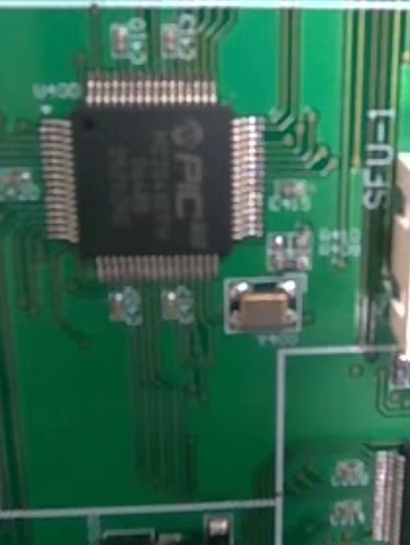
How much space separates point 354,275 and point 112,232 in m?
0.016

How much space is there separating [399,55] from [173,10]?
0.57 inches

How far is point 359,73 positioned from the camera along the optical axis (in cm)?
4.7

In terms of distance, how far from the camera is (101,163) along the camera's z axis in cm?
4.9

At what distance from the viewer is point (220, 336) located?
0.179 ft

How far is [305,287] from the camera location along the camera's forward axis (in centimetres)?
5.3

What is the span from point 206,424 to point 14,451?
14 mm

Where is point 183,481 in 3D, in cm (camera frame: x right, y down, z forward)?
(-0.1, 1.5, 5.9)

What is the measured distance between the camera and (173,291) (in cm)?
5.3

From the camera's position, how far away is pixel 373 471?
0.192 ft

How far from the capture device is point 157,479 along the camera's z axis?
0.059 meters

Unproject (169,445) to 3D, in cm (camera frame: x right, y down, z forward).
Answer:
(-0.2, 1.2, 5.8)

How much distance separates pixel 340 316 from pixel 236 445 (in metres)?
0.012

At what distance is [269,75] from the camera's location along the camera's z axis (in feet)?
0.156

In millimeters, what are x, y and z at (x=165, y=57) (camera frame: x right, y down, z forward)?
(-2, -13, 47)

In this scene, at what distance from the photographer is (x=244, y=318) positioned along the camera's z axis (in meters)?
0.054
